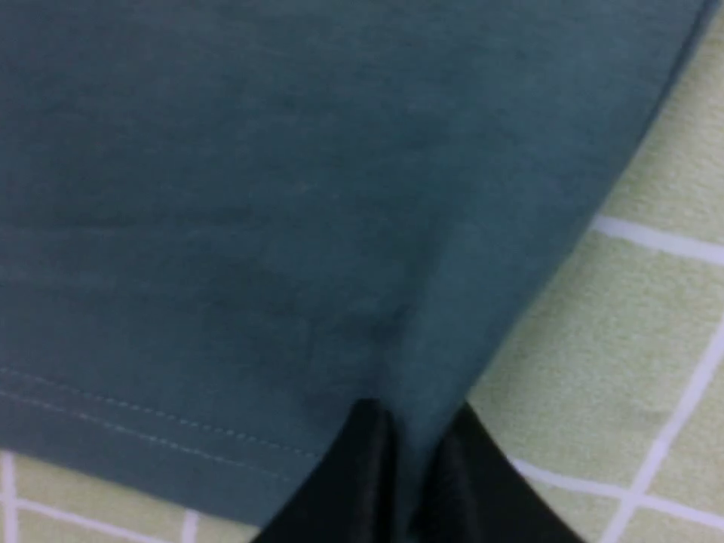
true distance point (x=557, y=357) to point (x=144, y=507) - 9.3 centimeters.
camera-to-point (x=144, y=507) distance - 14.5 centimeters.
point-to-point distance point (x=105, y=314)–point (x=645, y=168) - 9.0 centimeters.
